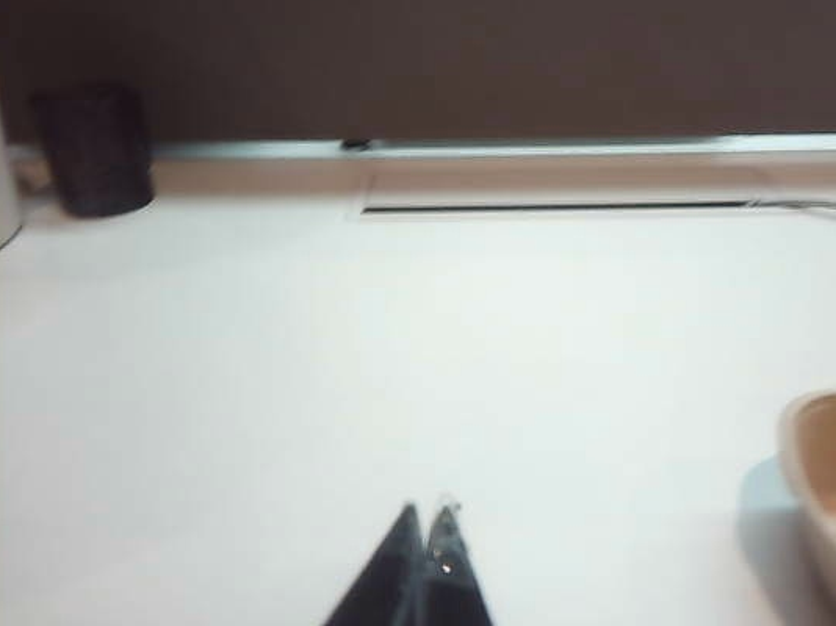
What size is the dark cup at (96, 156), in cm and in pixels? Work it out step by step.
Actual size ≈ 10.7 cm
Edge pixels: (82, 85), (108, 214)
Apparent size = √((108 − 82)² + (214 − 85)²) = 132 px
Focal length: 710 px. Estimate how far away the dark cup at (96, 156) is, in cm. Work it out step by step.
Distance from the camera = focal length × actual size ÷ apparent size = 710 × 10.7 ÷ 132 = 57.6 cm
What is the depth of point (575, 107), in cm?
70.1
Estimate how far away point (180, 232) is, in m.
0.572
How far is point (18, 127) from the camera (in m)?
0.697
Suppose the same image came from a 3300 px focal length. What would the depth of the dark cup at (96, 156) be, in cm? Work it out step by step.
Distance from the camera = focal length × actual size ÷ apparent size = 3300 × 10.7 ÷ 132 = 267.5 cm
